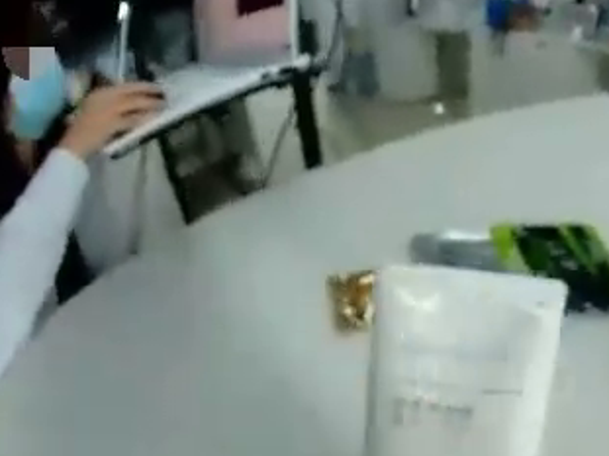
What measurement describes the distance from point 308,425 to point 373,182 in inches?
11.84

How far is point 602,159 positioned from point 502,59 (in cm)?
230.8

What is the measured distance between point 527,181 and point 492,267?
0.568ft

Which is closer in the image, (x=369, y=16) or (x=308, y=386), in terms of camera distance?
(x=308, y=386)

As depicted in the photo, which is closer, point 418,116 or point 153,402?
point 153,402

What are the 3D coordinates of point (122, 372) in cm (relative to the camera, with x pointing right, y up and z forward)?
(-14.7, -9.7, 28.6)

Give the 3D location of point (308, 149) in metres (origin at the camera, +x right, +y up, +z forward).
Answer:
(0.002, 0.139, 0.738)

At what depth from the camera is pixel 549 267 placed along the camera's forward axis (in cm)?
26.1

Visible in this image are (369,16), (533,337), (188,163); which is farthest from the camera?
(369,16)

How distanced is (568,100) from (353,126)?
2.452 metres

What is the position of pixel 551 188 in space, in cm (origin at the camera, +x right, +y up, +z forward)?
(24.5, 5.0, 37.1)

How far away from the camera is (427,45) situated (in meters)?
3.185

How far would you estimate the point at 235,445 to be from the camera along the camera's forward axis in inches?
8.13

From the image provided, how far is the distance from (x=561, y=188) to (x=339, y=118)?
3126mm

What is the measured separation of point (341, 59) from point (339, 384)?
4.012 meters

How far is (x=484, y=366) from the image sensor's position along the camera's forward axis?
0.081m

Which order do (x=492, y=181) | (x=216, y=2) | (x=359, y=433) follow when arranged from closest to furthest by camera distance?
(x=359, y=433)
(x=492, y=181)
(x=216, y=2)

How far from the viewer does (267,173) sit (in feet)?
6.378

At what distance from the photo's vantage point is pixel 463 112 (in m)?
3.018

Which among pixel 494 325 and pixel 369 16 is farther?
pixel 369 16

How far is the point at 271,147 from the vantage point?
1907 millimetres

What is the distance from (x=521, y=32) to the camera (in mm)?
2151

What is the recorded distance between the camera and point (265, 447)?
0.201m
